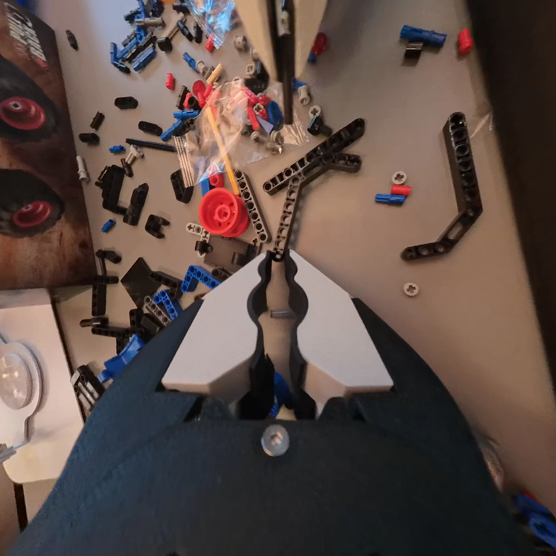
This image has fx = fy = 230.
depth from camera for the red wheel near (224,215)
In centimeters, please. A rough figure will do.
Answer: 17cm
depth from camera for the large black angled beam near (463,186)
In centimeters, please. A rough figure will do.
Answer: 12cm
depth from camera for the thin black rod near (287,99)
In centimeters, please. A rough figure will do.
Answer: 10cm
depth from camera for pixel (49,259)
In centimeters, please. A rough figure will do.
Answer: 19cm
